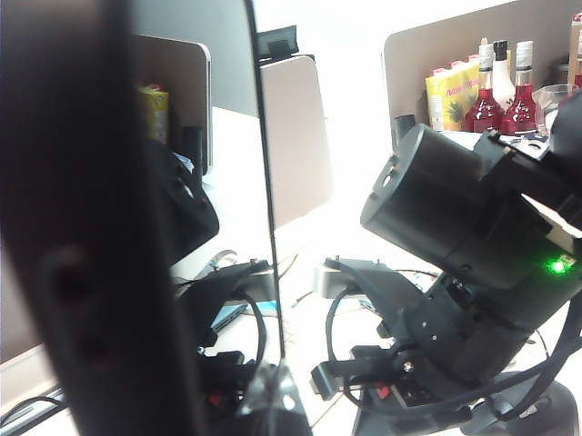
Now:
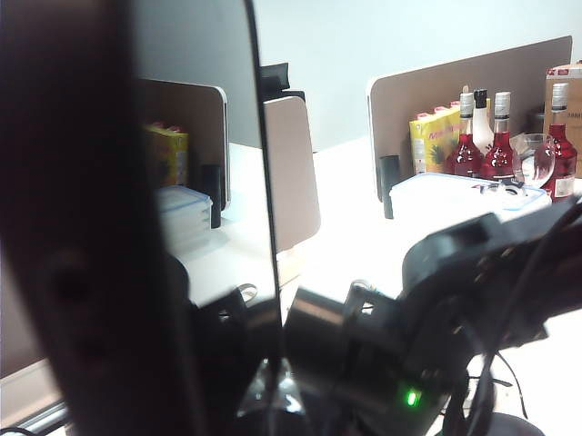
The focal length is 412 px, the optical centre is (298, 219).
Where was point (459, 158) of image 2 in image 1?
[479, 115]
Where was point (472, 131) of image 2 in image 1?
[492, 85]
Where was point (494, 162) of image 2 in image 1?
[515, 117]
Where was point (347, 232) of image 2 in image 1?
[363, 197]
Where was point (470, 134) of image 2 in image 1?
[490, 89]
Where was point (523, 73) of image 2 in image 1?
[545, 21]
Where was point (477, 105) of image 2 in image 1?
[497, 58]
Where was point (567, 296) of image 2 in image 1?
out of view
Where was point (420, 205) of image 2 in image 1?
hidden
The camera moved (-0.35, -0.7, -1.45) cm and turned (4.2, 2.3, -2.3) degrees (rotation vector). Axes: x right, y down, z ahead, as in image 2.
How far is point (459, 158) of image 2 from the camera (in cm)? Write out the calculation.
Match in image 1: (479, 115)
Lens distortion: small
With the camera's turn undone = (479, 115) rotated by (-4.2, -2.3, 2.3) degrees = (460, 155)
Shift in y = 155 − 158 = -3 px, too small to triangulate
Depth by eye ≈ 108.7 cm
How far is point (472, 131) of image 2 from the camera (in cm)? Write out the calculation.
Match in image 1: (492, 85)
Lens distortion: small
With the camera's turn undone = (492, 85) rotated by (-4.2, -2.3, 2.3) degrees = (473, 127)
Shift in y = 127 − 131 = -4 px, too small to triangulate
Depth by eye ≈ 107.8 cm
